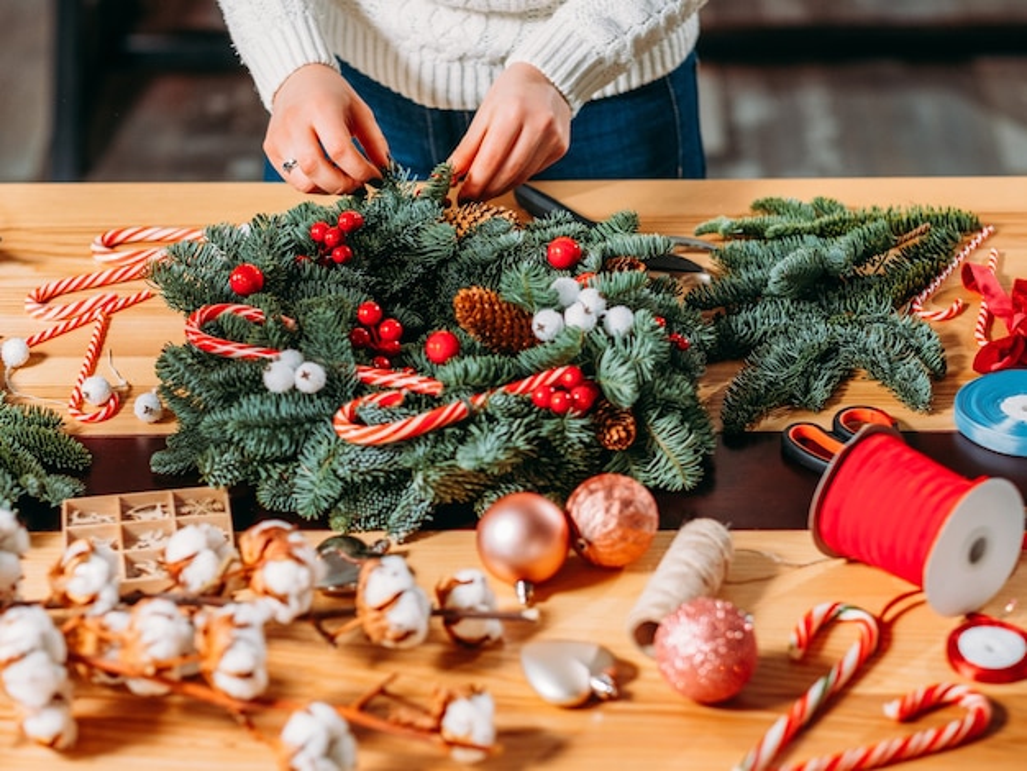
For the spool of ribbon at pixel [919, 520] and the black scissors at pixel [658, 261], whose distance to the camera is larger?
The black scissors
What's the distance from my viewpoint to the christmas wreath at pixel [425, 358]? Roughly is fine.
Around 4ft
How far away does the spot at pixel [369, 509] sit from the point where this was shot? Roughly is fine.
Around 4ft
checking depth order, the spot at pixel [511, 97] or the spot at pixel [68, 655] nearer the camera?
The spot at pixel [68, 655]
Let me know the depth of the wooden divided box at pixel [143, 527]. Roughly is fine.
Around 4ft
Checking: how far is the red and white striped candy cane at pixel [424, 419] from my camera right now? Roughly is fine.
Around 4ft
